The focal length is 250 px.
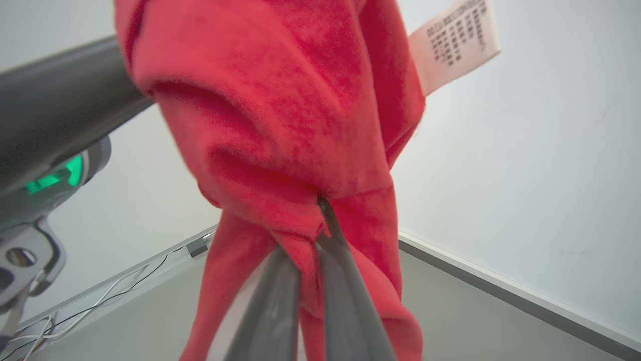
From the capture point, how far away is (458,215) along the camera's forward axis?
0.568m

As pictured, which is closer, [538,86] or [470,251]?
[538,86]

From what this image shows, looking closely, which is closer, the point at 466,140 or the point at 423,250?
the point at 466,140

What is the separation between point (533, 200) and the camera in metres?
0.441

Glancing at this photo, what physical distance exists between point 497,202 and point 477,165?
0.284 feet

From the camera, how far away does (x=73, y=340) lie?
570 millimetres

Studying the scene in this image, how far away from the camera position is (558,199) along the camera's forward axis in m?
0.411

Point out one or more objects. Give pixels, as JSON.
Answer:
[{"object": "red cloth", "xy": [281, 150]}]

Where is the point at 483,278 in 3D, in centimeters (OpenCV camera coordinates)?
(39.4, 18.8, 57.9)

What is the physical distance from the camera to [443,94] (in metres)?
0.484

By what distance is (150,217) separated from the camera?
2.269ft

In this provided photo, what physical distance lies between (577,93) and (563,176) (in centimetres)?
13.4

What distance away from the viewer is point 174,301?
655mm

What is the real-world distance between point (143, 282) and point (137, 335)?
194 mm

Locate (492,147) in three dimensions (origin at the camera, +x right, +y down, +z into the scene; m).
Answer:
(0.329, -0.103, 0.458)

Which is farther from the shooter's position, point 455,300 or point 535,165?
point 455,300

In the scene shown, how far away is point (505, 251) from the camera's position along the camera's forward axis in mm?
520

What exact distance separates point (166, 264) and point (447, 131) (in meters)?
0.881
